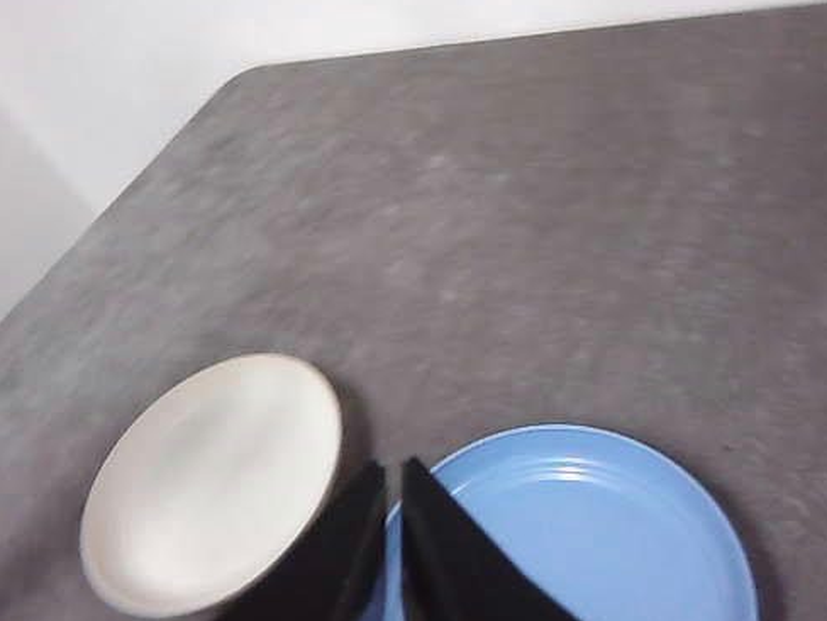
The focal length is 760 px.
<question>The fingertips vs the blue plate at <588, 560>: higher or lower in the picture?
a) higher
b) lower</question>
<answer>a) higher</answer>
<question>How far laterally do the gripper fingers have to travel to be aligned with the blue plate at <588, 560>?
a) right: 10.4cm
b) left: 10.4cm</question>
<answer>a) right: 10.4cm</answer>
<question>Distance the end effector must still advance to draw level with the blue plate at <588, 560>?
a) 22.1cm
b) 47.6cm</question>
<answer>a) 22.1cm</answer>
